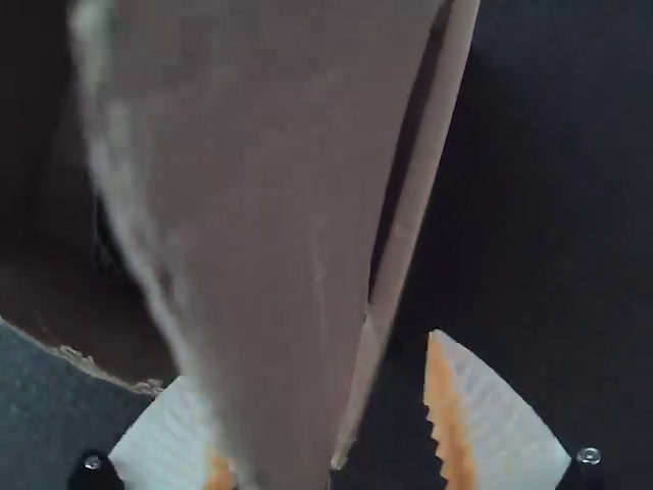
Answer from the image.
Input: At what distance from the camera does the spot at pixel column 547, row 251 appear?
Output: Around 195 millimetres
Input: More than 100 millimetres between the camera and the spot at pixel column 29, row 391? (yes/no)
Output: Yes
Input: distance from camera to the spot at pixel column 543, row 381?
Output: Around 198 millimetres
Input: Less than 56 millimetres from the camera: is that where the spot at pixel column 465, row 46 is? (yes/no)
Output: No
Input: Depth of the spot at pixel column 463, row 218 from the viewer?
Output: Around 200 millimetres
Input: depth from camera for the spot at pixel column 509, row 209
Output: Around 197 millimetres
